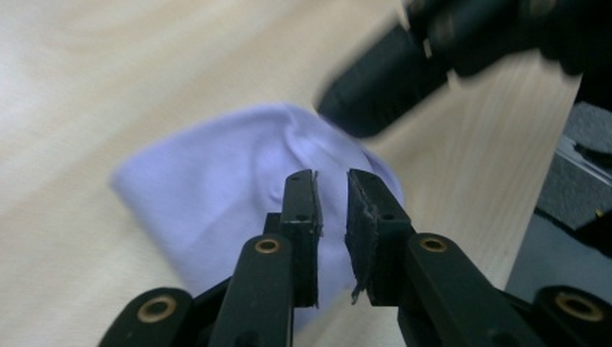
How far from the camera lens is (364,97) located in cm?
10.2

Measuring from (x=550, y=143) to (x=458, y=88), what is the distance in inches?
2.58

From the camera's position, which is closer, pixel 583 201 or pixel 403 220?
pixel 403 220

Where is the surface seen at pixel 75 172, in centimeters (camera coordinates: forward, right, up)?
(13.8, -10.2, 0.0)

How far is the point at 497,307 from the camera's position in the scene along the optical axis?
1.96 inches

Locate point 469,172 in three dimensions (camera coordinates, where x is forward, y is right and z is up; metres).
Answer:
(0.174, 0.091, 0.001)

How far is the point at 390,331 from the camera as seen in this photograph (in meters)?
0.131

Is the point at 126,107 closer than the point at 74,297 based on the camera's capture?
No

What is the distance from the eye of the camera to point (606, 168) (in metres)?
0.886

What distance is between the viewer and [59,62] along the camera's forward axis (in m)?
0.161

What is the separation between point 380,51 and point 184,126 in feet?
0.338

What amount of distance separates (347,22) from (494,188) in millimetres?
141

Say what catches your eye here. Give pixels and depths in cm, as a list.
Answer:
- cloth (217, 188): 12.0 cm

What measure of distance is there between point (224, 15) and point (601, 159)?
1.137 meters

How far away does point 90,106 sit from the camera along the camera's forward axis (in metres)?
0.153

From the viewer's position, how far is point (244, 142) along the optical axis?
136 mm

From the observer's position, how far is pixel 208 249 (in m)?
0.106

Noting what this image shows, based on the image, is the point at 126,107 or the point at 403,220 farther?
the point at 126,107
